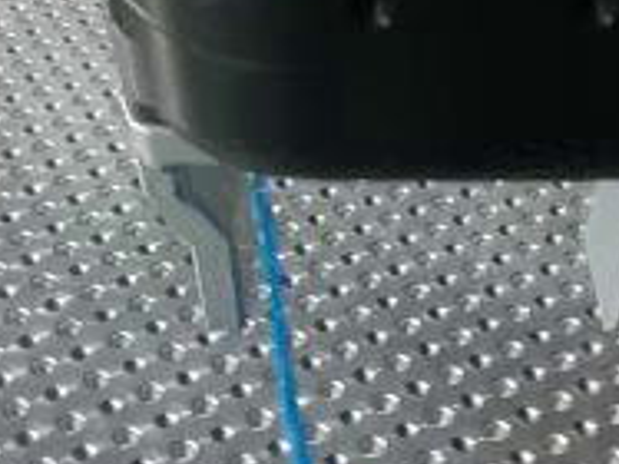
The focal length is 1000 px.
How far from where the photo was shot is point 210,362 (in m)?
0.367

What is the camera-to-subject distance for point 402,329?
1.281ft

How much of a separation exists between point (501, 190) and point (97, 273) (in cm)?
18.3

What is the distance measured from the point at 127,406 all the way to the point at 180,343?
0.034 metres

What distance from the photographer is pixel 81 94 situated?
0.497m

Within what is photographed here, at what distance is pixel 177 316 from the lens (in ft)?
1.261

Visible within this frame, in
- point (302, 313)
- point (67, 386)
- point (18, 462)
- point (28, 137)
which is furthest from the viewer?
point (28, 137)

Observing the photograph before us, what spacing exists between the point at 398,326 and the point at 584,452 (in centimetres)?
8.5

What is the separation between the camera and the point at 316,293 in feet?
1.306

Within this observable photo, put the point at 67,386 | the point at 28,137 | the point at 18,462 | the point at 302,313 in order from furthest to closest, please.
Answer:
the point at 28,137 → the point at 302,313 → the point at 67,386 → the point at 18,462

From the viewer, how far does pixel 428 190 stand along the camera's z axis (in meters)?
0.453

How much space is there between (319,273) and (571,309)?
102 mm

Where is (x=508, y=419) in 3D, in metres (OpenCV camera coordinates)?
(0.070, 0.066, 0.354)

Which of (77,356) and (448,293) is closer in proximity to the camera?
(77,356)

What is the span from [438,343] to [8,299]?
16.4 cm

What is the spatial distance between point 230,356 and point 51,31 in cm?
25.1

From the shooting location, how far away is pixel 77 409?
1.142ft

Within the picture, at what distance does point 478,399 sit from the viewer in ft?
1.188

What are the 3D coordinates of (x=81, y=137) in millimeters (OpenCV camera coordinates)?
(-105, -44, 470)

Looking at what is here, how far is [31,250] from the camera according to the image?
0.409 metres

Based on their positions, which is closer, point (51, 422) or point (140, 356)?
point (51, 422)

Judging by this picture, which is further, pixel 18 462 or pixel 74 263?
pixel 74 263

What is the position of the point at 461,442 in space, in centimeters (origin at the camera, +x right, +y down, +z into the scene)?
(5.3, 7.3, 34.8)
